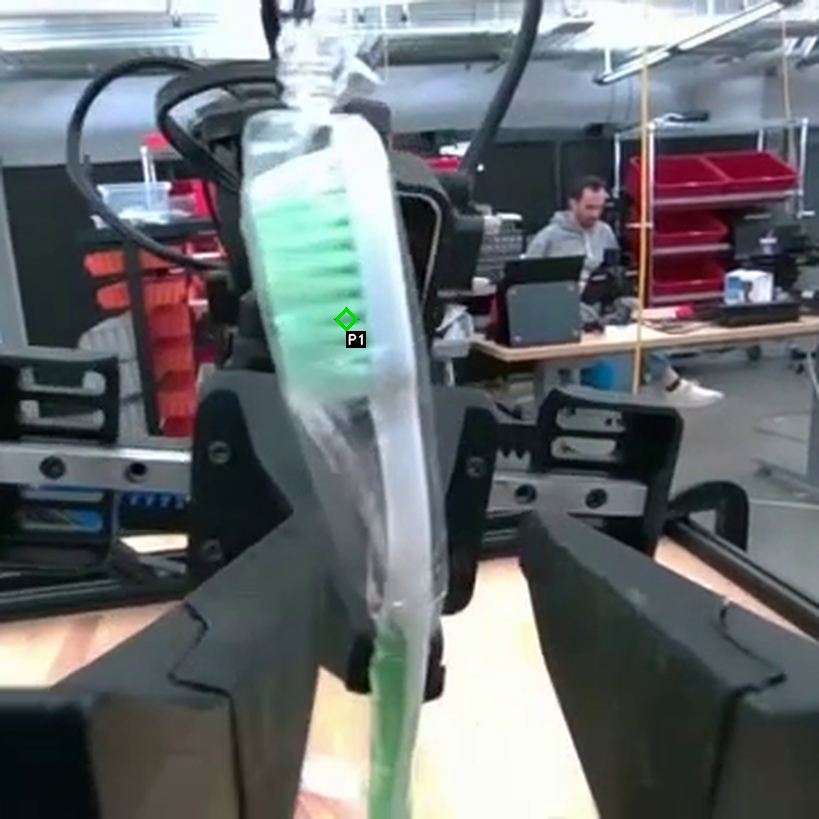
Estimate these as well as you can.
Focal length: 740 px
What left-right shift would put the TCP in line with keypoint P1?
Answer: left 0.4in
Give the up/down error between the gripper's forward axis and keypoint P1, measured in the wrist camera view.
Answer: up 1.4in
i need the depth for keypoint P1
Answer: 3.6in
